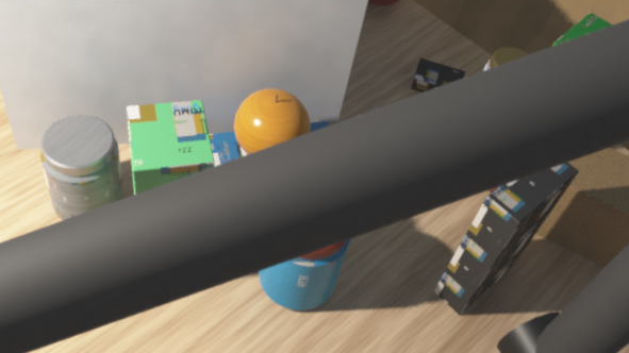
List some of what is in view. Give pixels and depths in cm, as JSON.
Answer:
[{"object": "box", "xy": [501, 234], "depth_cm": 63.6}, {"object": "jar", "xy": [81, 165], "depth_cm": 66.9}]

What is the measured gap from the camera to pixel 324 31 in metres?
0.74

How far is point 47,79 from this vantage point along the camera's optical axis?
0.72 meters

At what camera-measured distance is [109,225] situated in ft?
0.91

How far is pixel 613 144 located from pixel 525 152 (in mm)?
43

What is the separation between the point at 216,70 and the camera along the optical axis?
756mm

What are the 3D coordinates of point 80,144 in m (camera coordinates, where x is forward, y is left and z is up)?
(0.684, 0.232, 0.032)

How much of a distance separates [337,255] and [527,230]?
18.4 centimetres

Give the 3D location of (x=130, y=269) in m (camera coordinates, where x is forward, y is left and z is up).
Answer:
(0.274, 0.072, -0.036)

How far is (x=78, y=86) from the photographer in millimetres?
736

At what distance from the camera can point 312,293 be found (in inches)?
27.30

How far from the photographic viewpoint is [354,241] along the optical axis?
0.79 m

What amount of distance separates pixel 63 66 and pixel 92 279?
0.49 m

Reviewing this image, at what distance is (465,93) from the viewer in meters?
0.28
